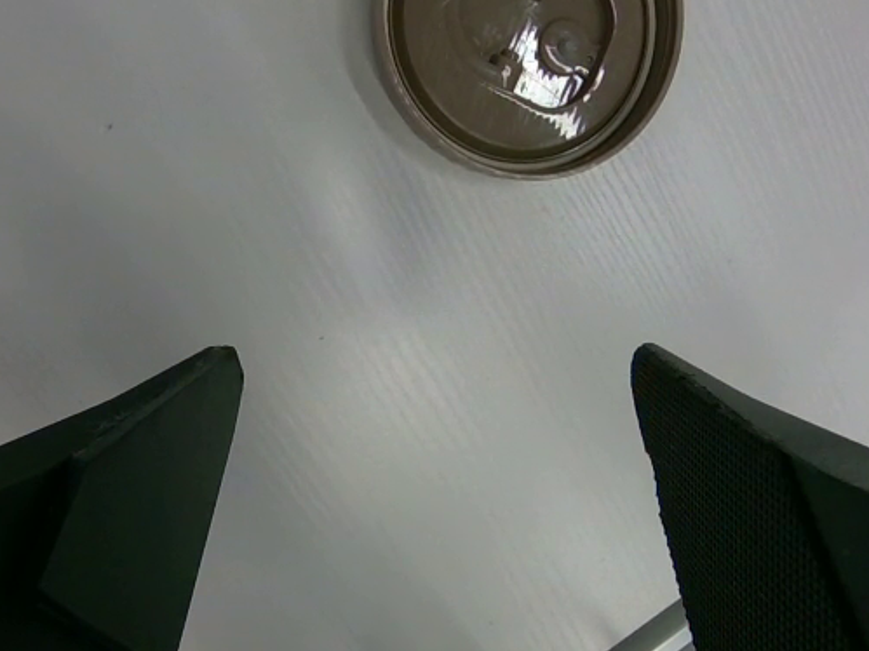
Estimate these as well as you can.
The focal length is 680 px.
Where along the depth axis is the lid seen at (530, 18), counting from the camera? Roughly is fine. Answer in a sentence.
The camera is 10 inches from the lid seen at (530, 18).
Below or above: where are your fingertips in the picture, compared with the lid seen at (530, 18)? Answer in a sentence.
The fingertips appear below the lid seen at (530, 18) in the picture.
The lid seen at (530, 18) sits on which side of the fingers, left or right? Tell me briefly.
Looks like right.
